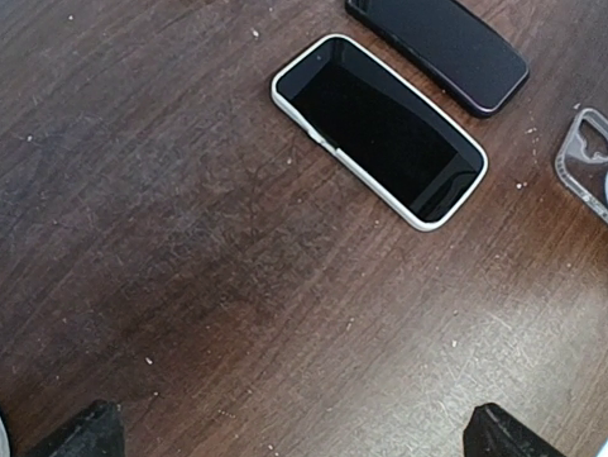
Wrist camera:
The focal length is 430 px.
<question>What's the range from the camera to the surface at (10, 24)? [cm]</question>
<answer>approx. 31.7cm</answer>
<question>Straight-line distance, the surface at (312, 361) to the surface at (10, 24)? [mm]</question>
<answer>approx. 411mm</answer>
